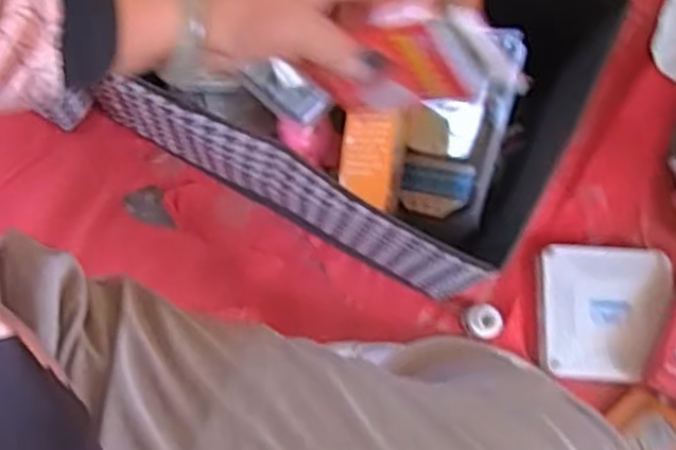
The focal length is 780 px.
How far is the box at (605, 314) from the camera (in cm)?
76.7
